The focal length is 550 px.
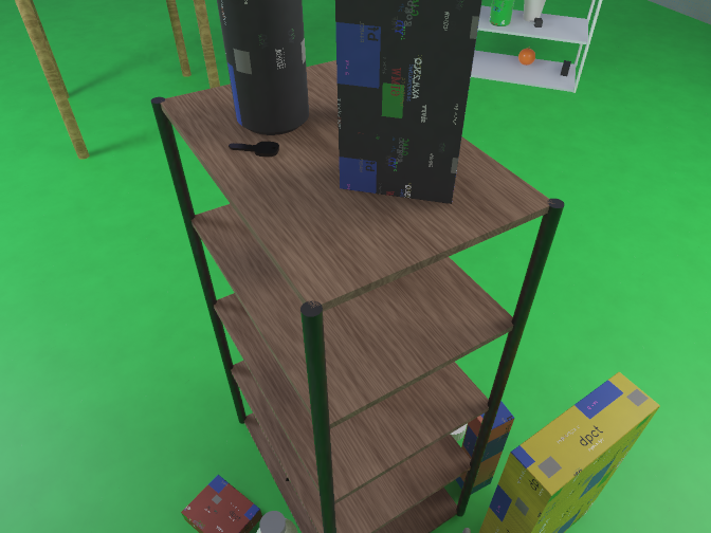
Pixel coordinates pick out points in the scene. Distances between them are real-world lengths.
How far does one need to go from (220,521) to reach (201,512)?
0.03 metres

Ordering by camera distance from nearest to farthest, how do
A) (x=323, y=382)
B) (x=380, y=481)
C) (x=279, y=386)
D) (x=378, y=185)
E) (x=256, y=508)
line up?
(x=323, y=382) → (x=378, y=185) → (x=279, y=386) → (x=380, y=481) → (x=256, y=508)

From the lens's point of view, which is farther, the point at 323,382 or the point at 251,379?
the point at 251,379

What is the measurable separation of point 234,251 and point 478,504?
21.37 inches

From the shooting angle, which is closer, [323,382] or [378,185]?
[323,382]

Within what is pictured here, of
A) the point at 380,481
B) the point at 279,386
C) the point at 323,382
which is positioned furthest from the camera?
the point at 380,481

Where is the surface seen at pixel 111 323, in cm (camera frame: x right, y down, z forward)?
(-47.1, 10.9, 108.8)

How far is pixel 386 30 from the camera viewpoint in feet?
1.12

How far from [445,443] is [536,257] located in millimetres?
376

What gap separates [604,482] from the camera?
722mm

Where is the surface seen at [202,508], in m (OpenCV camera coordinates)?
(-0.218, 0.345, 0.796)

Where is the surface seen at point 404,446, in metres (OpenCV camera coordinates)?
(0.052, 0.191, 0.578)

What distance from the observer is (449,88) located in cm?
35.6

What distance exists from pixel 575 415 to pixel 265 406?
413 mm

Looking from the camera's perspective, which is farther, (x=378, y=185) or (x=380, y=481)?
(x=380, y=481)

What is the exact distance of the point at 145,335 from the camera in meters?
1.06

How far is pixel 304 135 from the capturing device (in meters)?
0.49

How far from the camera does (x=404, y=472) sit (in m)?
0.70

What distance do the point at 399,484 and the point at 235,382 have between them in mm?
302

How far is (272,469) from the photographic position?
0.86 m

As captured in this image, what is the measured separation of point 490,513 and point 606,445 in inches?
7.04

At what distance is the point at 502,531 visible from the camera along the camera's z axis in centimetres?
65.9

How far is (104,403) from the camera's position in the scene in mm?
958
